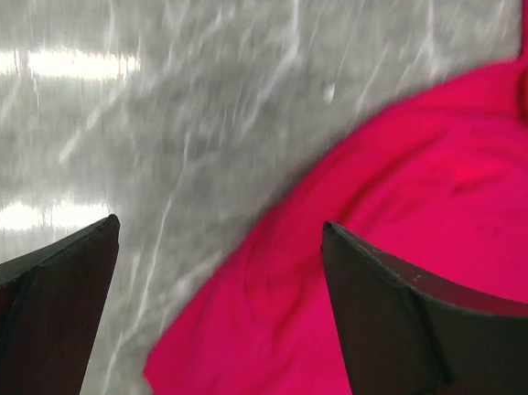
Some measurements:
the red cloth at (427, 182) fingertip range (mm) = 227
